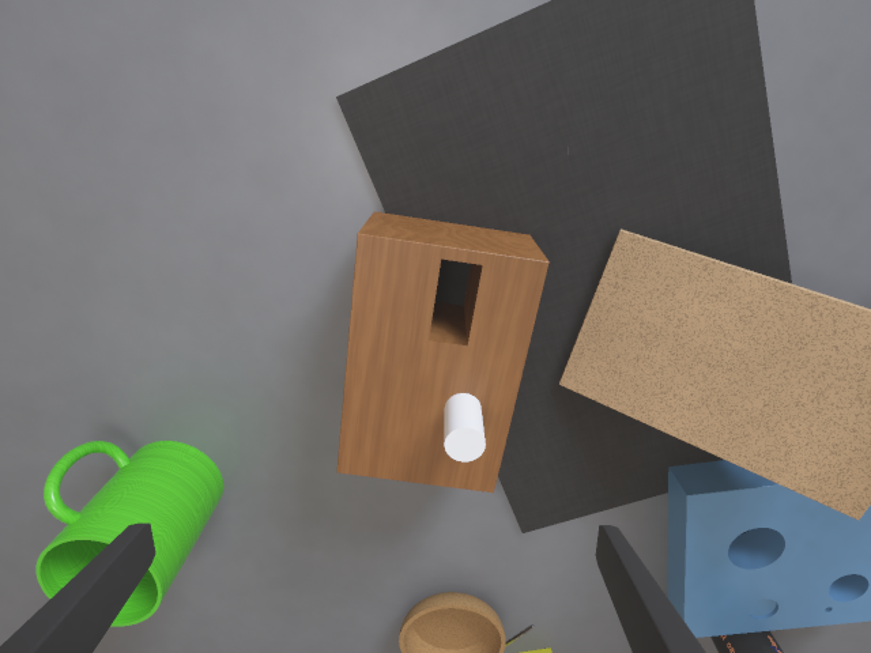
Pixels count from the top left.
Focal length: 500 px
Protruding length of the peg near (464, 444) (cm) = 4.3 centimetres
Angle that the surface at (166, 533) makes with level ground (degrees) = 90 degrees
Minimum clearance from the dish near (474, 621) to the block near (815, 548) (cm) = 17.6 centimetres
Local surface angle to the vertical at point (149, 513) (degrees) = 0 degrees
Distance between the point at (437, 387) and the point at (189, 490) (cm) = 25.4 centimetres
